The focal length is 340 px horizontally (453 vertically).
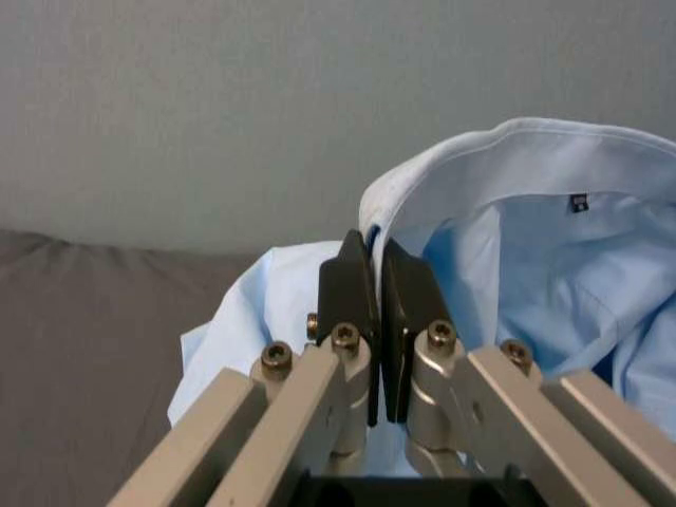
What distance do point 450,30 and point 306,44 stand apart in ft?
0.539

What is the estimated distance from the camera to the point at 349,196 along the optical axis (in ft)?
1.571

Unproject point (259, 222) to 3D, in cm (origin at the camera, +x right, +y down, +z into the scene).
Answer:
(-10.8, -3.7, 49.3)

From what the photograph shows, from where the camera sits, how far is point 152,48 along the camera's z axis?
15.20 inches

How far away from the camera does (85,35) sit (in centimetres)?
37.8

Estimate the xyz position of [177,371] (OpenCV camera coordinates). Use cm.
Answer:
(-15.8, 8.7, 34.5)

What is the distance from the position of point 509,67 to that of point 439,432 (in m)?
0.416

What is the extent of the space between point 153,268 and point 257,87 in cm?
22.4

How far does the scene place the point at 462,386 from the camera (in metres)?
0.082

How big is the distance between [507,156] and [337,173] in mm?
329

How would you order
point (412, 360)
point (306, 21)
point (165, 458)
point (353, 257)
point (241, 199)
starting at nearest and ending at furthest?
point (165, 458)
point (412, 360)
point (353, 257)
point (306, 21)
point (241, 199)

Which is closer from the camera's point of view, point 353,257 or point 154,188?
point 353,257

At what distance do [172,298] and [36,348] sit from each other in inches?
5.12

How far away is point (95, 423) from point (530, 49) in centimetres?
53.8

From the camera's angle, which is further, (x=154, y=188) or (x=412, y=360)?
(x=154, y=188)

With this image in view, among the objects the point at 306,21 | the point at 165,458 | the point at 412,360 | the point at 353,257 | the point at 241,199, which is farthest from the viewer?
the point at 241,199

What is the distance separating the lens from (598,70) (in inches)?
16.17

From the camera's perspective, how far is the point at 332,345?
93 millimetres

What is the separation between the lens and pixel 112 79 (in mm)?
399

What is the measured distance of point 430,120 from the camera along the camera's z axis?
17.07 inches

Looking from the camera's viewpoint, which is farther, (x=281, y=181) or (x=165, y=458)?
(x=281, y=181)

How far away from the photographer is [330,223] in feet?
1.631

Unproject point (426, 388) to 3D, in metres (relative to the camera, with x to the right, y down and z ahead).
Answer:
(0.025, 0.027, 0.092)
